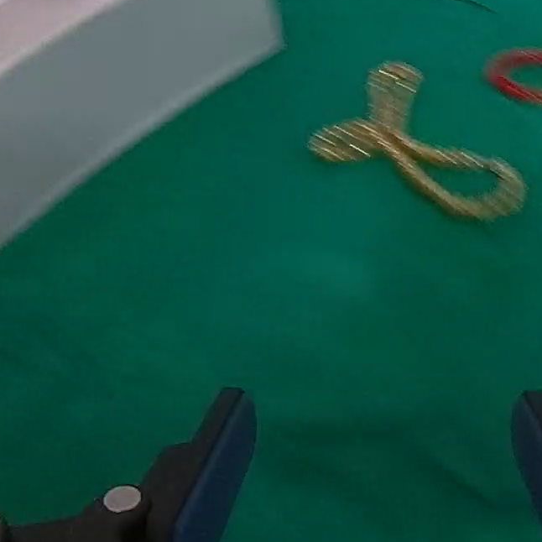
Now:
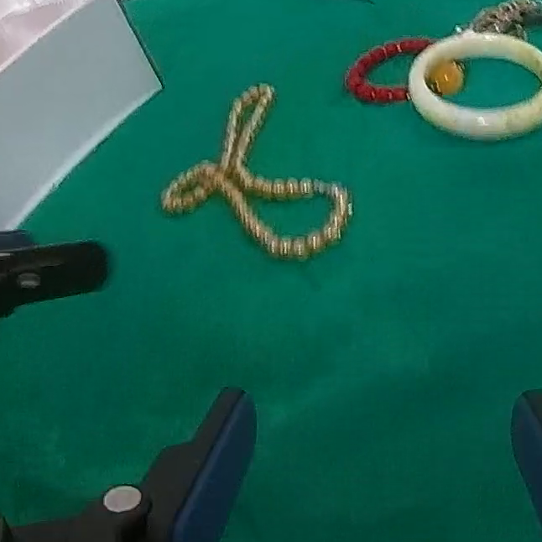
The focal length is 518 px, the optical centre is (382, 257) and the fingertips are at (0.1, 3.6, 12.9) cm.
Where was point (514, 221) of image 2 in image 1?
out of view
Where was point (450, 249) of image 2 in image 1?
out of view
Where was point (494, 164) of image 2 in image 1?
out of view
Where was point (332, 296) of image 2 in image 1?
[513, 259]
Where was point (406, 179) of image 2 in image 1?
out of view
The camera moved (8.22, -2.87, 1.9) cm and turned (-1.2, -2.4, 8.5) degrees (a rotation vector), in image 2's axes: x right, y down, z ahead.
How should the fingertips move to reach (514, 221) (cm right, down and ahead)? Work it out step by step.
Same point in image 1: out of view, so can't triangulate
Depth by eye ≈ 19.1 cm
Right of the camera ≈ 5.0 cm
Down from the camera ≈ -1.4 cm
Offset = (right, down, depth) - fingertips = (5.0, -1.4, 19.1) - (0.1, 3.6, 12.9) = (4.9, -5.0, 6.2) cm
Would the fingertips close on that exact spot? no
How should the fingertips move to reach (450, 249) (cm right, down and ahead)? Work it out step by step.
Same point in image 1: out of view, so can't triangulate
Depth by eye ≈ 19.0 cm
Right of the camera = (x - centre x) * depth / focal length = (450 - 382) * 19.0 / 518 = 2.5 cm
Down from the camera = (y - centre y) * depth / focal length = (249 - 257) * 19.0 / 518 = -0.3 cm
Offset = (right, down, depth) - fingertips = (2.5, -0.3, 19.0) - (0.1, 3.6, 12.9) = (2.4, -3.9, 6.1) cm
Would the fingertips close on that exact spot? no
